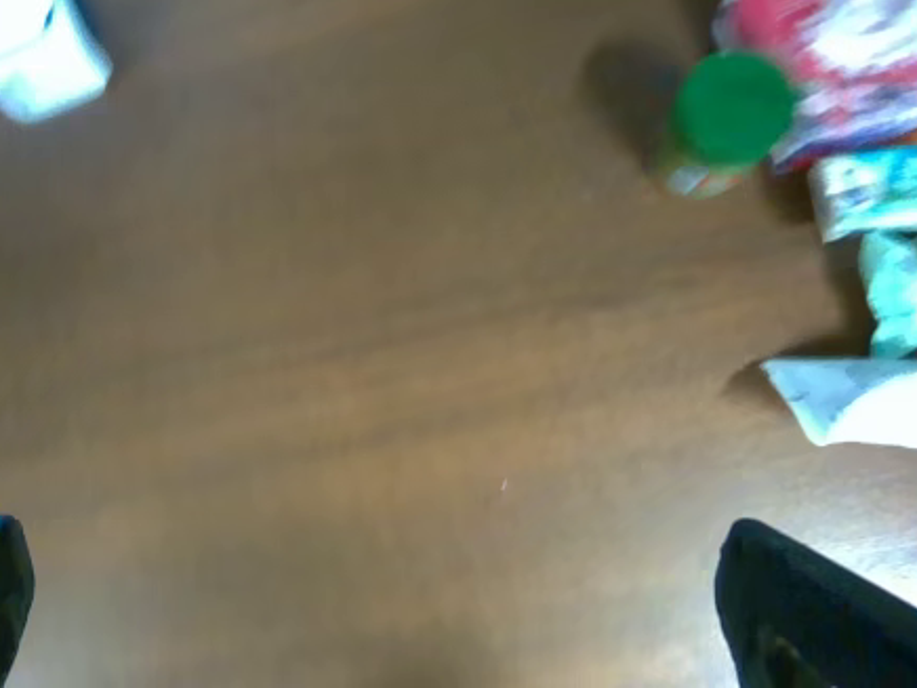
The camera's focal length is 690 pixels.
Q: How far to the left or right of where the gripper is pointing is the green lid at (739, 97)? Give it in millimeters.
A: Close to 221 mm to the right.
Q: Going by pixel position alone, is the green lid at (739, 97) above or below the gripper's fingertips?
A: The green lid at (739, 97) appears above the gripper's fingertips in the picture.
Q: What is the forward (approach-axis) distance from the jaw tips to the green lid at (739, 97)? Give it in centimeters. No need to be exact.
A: Approximately 35 cm.
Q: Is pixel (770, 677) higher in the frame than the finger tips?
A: No.
